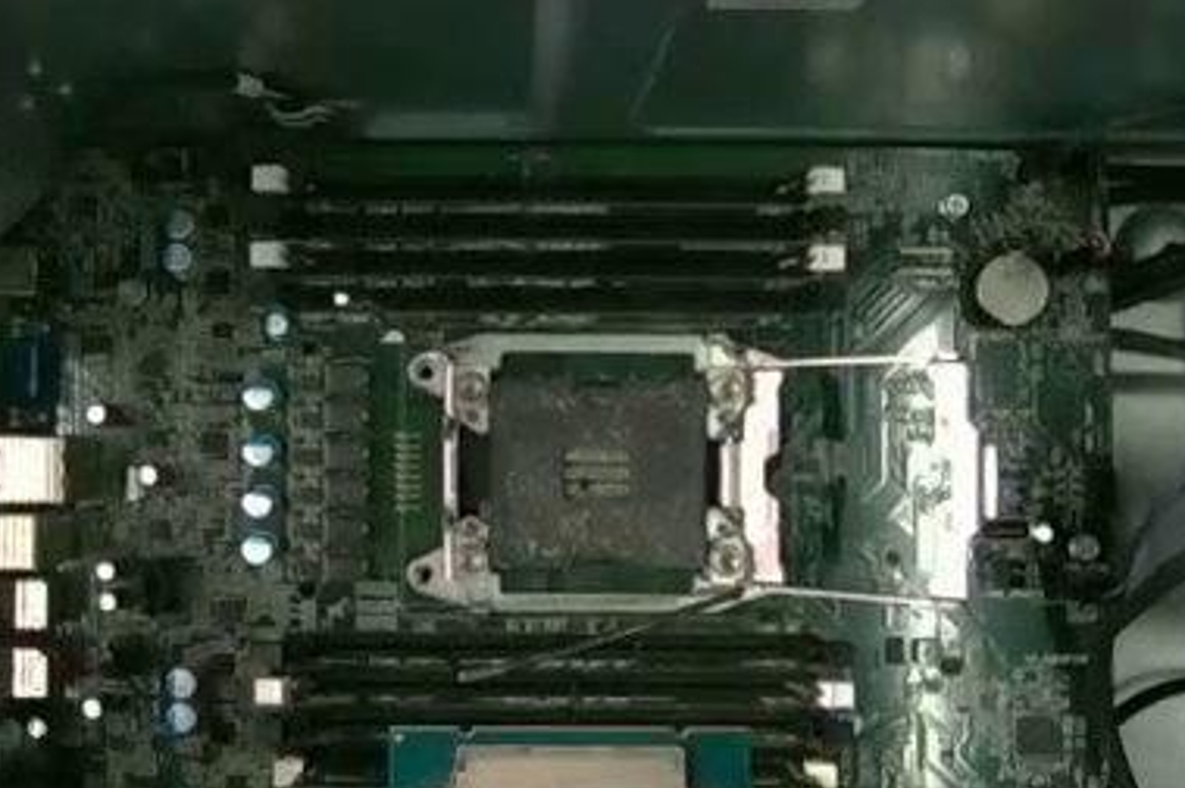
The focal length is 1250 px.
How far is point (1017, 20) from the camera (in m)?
0.242
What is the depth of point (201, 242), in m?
0.342
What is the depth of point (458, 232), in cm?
34.1
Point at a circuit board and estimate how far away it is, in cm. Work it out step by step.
Position in the image: (317, 348)
Endpoints: (76, 577), (1057, 589)
Span in the image = √((1057 - 76)² + (589 - 577)²) = 981 px
Physical span ≈ 27.0 cm
Depth = focal length · physical span / span in the image = 1250 · 27.0 / 981 = 34.4 cm
